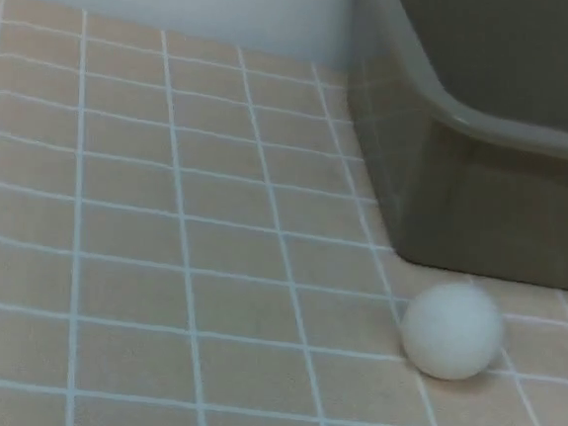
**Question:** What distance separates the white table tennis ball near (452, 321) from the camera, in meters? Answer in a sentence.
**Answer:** The distance from the camera to the white table tennis ball near (452, 321) is 0.349 meters.

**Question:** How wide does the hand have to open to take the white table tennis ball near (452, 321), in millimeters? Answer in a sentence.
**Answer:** The span of the white table tennis ball near (452, 321) from edge to edge is 39 millimeters.

